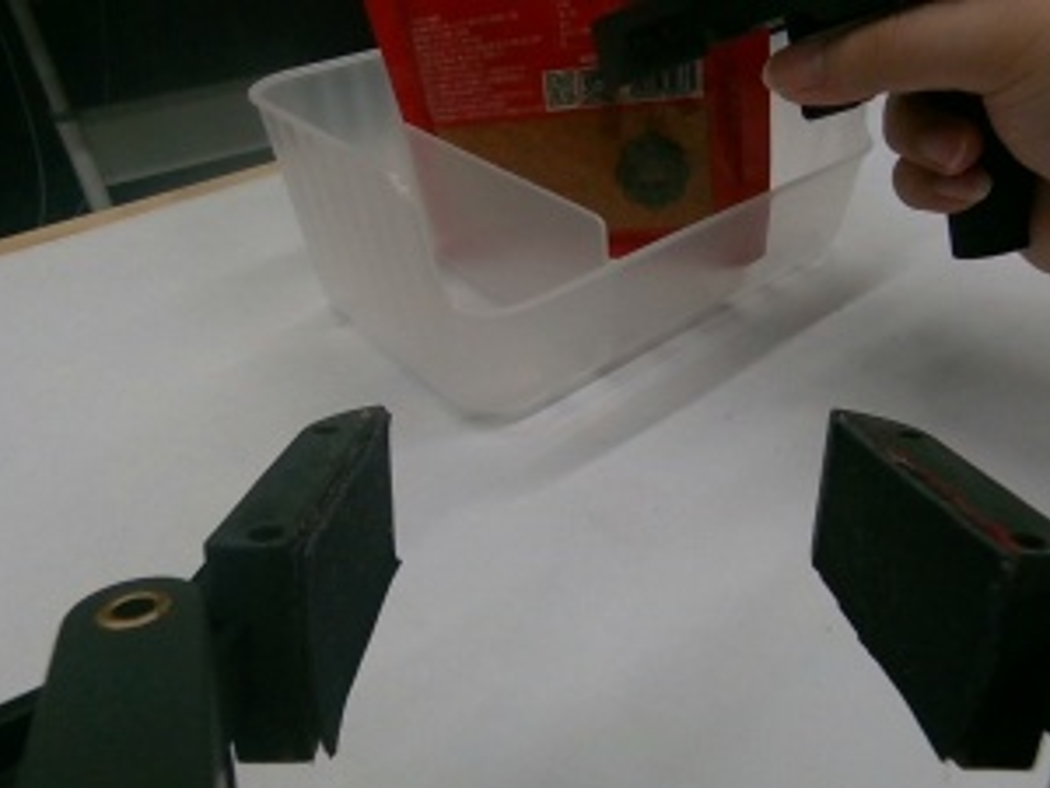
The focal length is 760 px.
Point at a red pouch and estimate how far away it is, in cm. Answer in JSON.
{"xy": [652, 155], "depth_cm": 29.3}
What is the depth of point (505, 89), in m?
0.290
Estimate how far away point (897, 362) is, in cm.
29.2
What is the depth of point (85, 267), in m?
0.367
